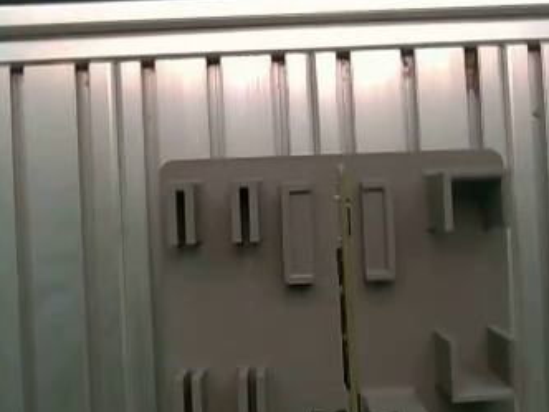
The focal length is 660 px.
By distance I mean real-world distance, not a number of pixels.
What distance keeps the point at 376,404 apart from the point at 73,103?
0.826ft

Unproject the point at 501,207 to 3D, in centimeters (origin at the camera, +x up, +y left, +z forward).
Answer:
(-0.1, -12.5, 35.4)

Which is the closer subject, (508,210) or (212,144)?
(508,210)

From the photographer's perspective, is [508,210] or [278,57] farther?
[278,57]

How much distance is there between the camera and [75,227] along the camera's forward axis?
0.403m

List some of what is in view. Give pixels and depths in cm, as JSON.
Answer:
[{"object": "grey holder plate", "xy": [219, 333], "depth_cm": 39.4}]

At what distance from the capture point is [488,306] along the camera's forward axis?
389 mm

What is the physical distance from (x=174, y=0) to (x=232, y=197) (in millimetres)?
130

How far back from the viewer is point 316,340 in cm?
39.1

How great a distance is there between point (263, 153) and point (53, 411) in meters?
0.200

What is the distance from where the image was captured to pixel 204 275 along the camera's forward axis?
0.394 metres

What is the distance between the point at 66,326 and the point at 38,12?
0.191 metres

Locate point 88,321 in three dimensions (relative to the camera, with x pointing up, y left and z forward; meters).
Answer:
(-0.069, 0.111, 0.402)

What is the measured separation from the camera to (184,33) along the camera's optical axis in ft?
1.321

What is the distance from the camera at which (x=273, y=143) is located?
400 millimetres

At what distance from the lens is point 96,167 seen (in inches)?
15.89

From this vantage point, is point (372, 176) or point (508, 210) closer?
point (508, 210)

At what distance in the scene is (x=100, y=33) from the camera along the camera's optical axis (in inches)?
15.96
